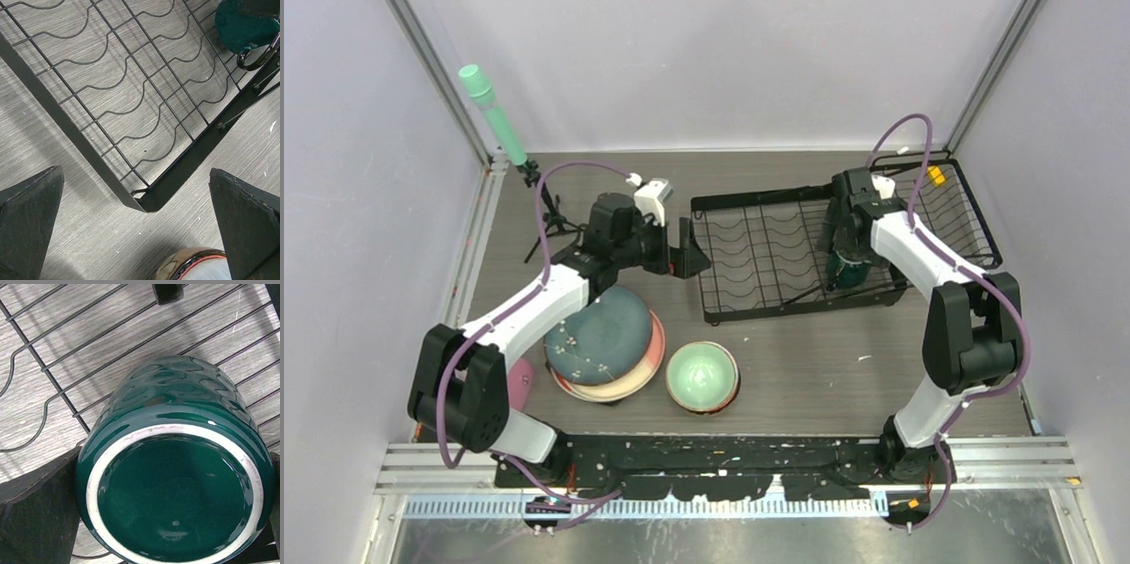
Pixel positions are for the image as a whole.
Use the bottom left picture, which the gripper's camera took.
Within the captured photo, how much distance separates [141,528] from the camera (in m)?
0.118

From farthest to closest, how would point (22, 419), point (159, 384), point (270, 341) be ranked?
point (22, 419) > point (270, 341) > point (159, 384)

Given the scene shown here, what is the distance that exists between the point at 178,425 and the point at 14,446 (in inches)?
6.89

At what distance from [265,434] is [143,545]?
14.4cm

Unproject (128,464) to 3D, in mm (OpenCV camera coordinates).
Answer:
(-4, 15, 111)

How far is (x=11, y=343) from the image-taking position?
0.220m

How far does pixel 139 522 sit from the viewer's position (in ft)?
0.384

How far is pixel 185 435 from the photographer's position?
105 millimetres

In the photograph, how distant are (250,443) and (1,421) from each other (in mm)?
193

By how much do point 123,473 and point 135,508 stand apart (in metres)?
0.015

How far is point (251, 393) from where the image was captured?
212mm

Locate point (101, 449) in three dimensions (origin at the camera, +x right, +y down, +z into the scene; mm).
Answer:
(-14, 10, 112)

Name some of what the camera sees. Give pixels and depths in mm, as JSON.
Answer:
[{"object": "mug", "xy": [177, 491], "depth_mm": 112}]

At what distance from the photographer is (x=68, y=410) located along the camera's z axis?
22.9 cm

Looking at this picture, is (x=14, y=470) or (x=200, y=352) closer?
(x=200, y=352)

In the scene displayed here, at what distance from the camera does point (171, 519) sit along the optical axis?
0.115m

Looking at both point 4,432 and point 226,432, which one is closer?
point 226,432

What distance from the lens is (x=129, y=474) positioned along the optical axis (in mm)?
112
